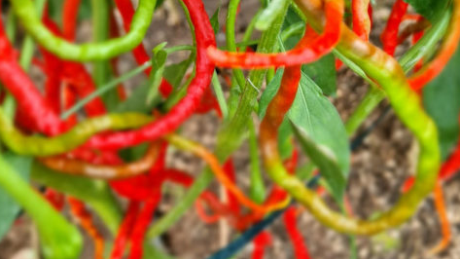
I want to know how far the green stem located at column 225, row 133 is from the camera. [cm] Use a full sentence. The picture puts the green stem located at column 225, row 133 at a depth of 67.8 cm.
